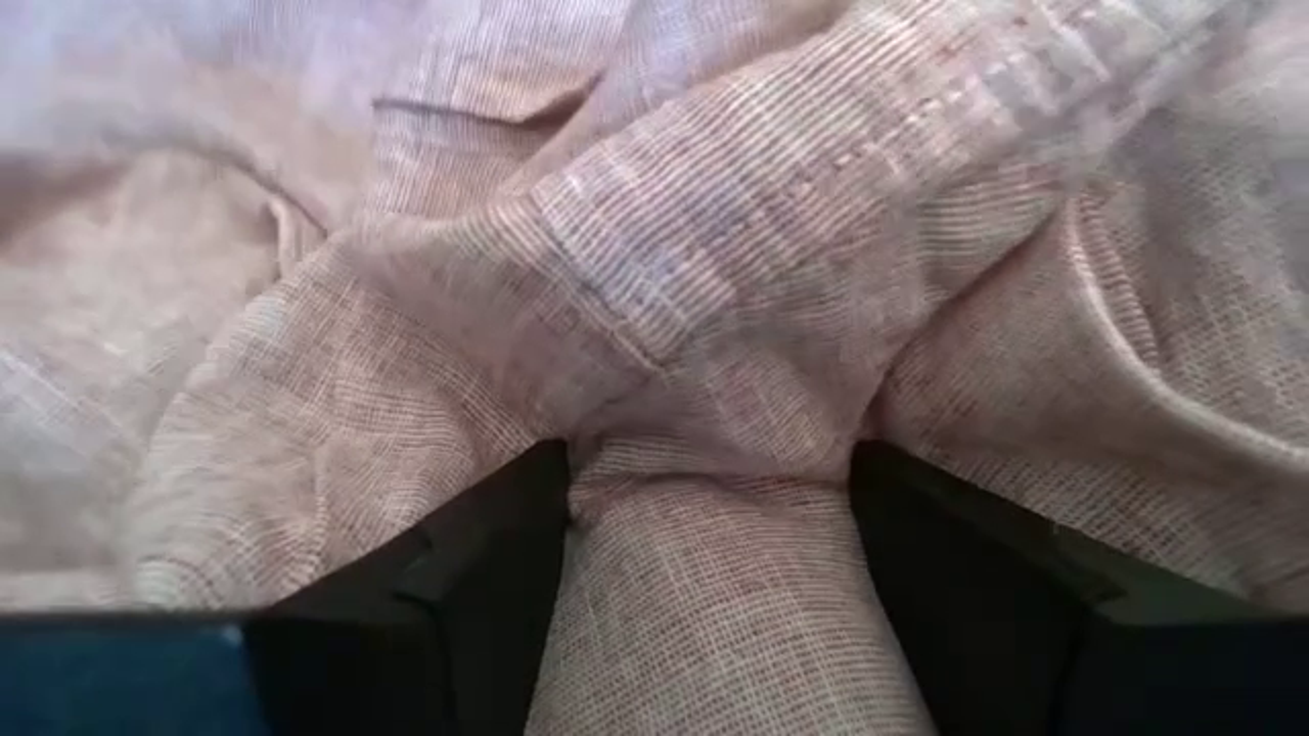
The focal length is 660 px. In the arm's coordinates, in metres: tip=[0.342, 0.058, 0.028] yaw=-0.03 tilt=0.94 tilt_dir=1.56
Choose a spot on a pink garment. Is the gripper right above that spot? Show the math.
Pink garment: at (706, 409)
Where the gripper would land: (719, 481)
Error right in the image: about -0.002 m
Error up in the image: about 0.000 m
Image right, in the arm's axes = (cos(yaw), sin(yaw)) = (cos(-0.03), sin(-0.03)) = (1.000, -0.030)
Image up, in the arm's axes = (-sin(yaw), cos(yaw)) = (0.030, 1.000)
Move = error right * image right + error up * image up = -0.002 * (1.000, -0.030) + 0.000 * (0.030, 1.000) = (-0.002, 0.000) m
Goal = tip + move = (0.342, 0.058) + (-0.002, 0.000) = (0.340, 0.058) m
Length of the move = sqrt((-0.002)^2 + 0.000^2) = 0.002 m
Lined up (within 0.02 m)? 0.002 < 0.02, so yes
